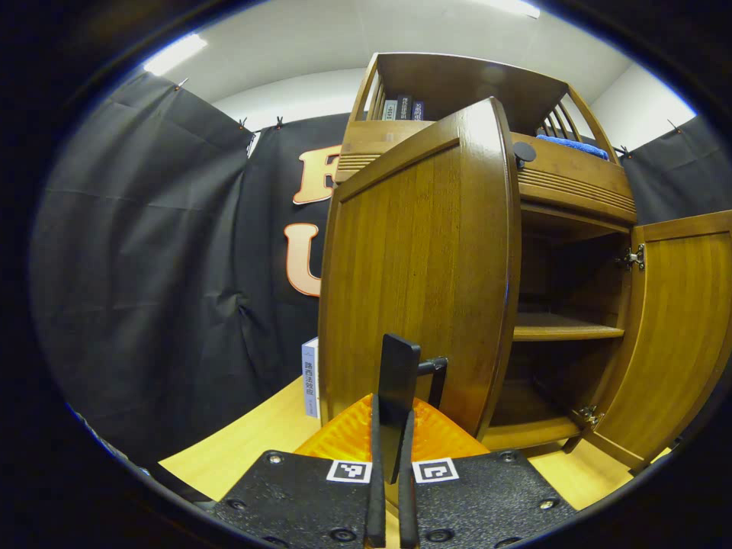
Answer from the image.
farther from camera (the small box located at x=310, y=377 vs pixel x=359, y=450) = The small box located at x=310, y=377
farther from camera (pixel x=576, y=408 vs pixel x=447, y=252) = Pixel x=576, y=408
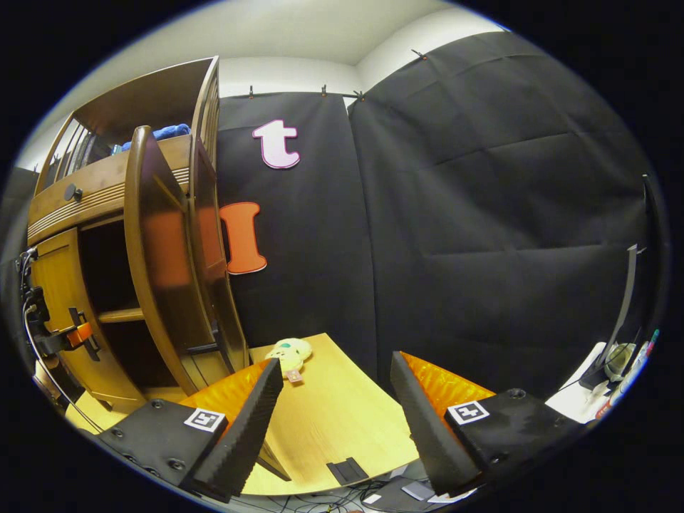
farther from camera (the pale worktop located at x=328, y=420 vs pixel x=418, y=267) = Pixel x=418, y=267
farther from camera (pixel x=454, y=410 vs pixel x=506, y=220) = Pixel x=506, y=220
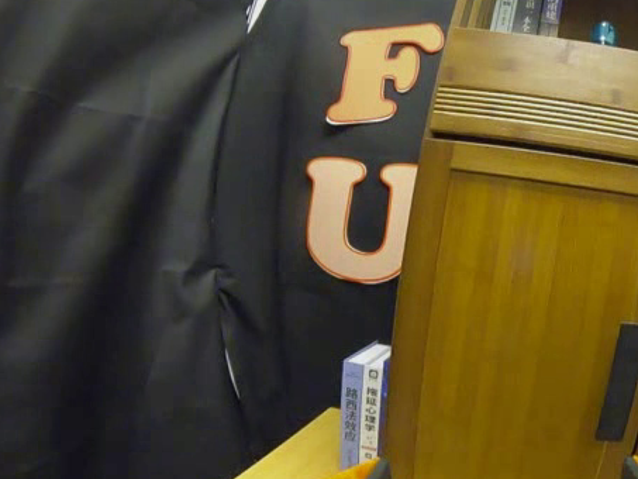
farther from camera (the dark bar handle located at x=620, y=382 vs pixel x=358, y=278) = Pixel x=358, y=278
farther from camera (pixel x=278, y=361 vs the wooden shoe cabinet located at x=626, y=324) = Pixel x=278, y=361
